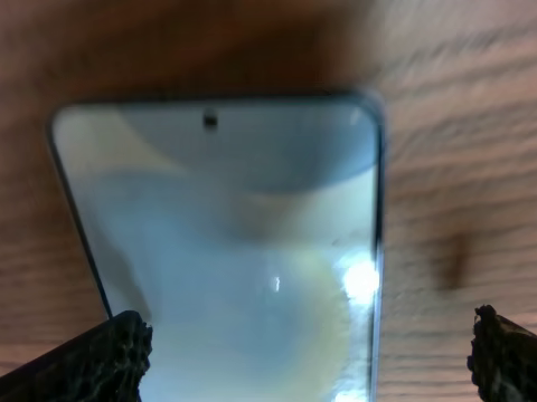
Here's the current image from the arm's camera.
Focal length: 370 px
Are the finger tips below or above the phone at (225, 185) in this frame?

Below

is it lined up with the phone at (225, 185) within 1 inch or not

Nope

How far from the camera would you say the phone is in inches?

4 inches

